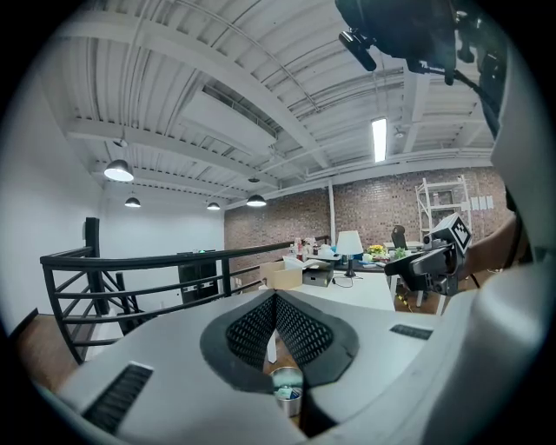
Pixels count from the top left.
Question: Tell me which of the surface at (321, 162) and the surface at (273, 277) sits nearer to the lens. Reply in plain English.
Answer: The surface at (273, 277) is closest.

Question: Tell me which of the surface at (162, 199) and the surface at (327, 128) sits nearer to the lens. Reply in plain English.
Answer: The surface at (327, 128) is closest.

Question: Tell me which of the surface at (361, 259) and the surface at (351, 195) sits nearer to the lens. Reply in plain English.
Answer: The surface at (361, 259) is closest.

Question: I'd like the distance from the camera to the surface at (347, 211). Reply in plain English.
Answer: It's roughly 10.9 feet from the lens.

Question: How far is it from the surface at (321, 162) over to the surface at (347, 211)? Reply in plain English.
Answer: Around 4.9 feet.

